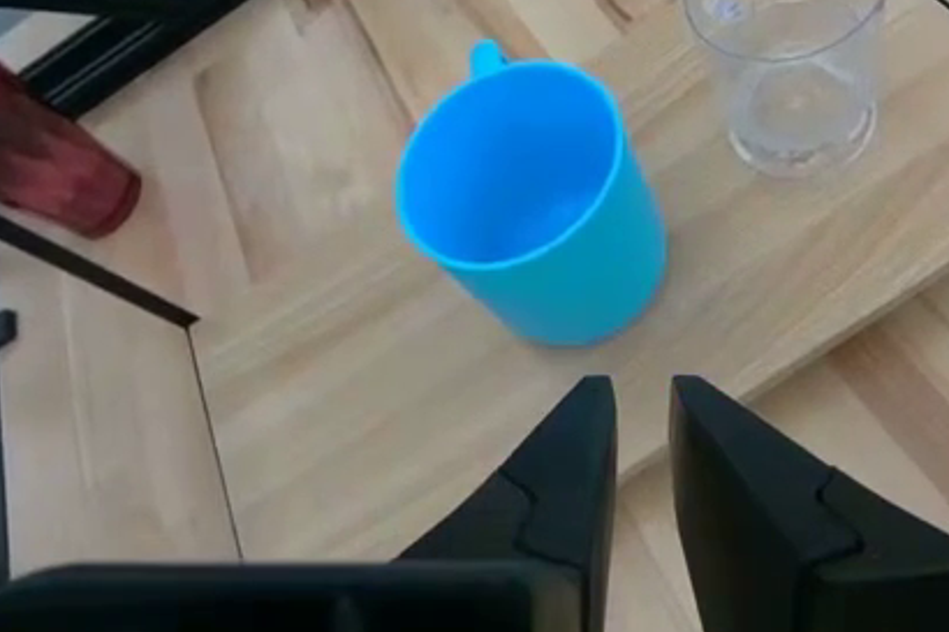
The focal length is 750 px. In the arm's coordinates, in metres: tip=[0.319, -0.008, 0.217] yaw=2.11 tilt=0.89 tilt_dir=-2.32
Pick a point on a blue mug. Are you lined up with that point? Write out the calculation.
Blue mug: at (526, 204)
Spot straight below the gripper: (796, 573)
Error right in the image ~ -0.095 m
Error up in the image ~ 0.153 m
Image right, in the arm's axes = (cos(yaw), sin(yaw)) = (cos(2.11), sin(2.11)) = (-0.513, 0.858)
Image up, in the arm's axes = (-sin(yaw), cos(yaw)) = (-0.858, -0.513)
Move = error right * image right + error up * image up = -0.095 * (-0.513, 0.858) + 0.153 * (-0.858, -0.513) = (-0.083, -0.160) m
Goal = tip + move = (0.319, -0.008) + (-0.083, -0.160) = (0.236, -0.168) m
Distance to move = sqrt((-0.083)**2 + (-0.160)**2) = 0.180 m
Lined up (within 0.02 m)? 0.180 >= 0.02, so no
